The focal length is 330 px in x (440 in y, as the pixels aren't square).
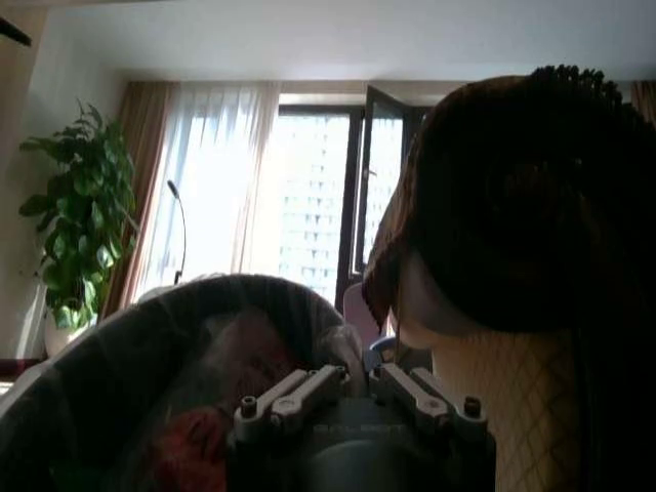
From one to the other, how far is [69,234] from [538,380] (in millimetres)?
3003

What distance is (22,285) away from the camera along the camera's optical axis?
2608 millimetres

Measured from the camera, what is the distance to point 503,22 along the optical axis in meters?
2.281

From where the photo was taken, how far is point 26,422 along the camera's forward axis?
0.607 feet

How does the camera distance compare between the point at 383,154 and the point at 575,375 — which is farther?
the point at 383,154

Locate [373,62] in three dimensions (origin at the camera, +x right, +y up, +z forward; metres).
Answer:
(0.377, 1.214, 2.820)

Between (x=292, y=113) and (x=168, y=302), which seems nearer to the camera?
(x=168, y=302)

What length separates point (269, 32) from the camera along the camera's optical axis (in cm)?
265.9

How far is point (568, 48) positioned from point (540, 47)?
0.614 ft

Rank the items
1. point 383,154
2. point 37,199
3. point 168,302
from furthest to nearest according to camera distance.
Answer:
point 383,154 → point 37,199 → point 168,302

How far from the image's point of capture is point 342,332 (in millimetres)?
243

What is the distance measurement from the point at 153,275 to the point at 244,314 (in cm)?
335.2

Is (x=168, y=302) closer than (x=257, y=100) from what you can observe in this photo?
Yes

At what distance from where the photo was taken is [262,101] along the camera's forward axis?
3310mm

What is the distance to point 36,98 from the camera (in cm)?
262.7

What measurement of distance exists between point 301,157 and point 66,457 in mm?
3281

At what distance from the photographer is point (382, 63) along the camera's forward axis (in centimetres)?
280.6

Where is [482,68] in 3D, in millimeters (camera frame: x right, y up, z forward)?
(1256, 1132, 2707)

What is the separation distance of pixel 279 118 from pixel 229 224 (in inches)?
39.35

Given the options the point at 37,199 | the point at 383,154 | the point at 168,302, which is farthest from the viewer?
the point at 383,154

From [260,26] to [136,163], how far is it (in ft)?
5.503

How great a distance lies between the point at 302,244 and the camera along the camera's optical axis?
319.0 cm

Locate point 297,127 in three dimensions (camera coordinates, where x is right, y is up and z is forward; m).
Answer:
(-0.326, 0.965, 3.432)
